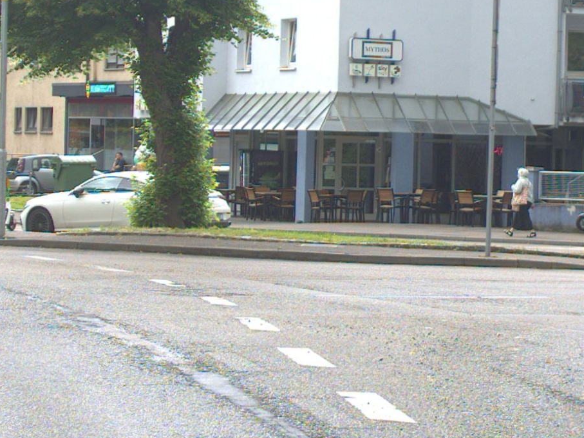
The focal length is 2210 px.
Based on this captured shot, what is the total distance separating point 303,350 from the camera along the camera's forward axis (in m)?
16.7

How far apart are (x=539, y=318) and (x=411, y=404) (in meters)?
8.24

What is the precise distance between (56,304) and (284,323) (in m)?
2.68

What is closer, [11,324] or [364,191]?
[11,324]

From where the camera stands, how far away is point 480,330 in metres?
19.5

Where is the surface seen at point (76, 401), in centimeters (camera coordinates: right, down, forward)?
(-127, 107, 1303)

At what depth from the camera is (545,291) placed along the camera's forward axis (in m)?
26.3

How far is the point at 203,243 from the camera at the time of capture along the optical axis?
33988 mm

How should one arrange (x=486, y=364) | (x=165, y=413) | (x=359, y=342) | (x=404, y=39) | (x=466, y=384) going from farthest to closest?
(x=404, y=39) > (x=359, y=342) > (x=486, y=364) > (x=466, y=384) > (x=165, y=413)

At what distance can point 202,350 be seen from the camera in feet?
54.0

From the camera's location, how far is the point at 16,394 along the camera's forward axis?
13.4m

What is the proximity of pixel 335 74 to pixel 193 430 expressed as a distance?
46.0 meters

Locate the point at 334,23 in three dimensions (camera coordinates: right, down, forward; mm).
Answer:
(1112, -5075, 57531)

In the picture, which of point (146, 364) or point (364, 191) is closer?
point (146, 364)

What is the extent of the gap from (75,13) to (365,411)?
2676 cm

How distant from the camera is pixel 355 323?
64.6ft

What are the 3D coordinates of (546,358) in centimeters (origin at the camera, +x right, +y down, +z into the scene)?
(196, 107, 1701)

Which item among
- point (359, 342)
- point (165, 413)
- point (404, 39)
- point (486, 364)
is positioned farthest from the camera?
point (404, 39)

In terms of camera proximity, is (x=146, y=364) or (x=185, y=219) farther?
(x=185, y=219)

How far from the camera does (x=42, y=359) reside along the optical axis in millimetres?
15607

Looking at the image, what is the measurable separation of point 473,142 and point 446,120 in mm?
3076

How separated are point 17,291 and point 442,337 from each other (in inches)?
234

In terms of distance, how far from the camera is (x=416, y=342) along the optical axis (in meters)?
18.0
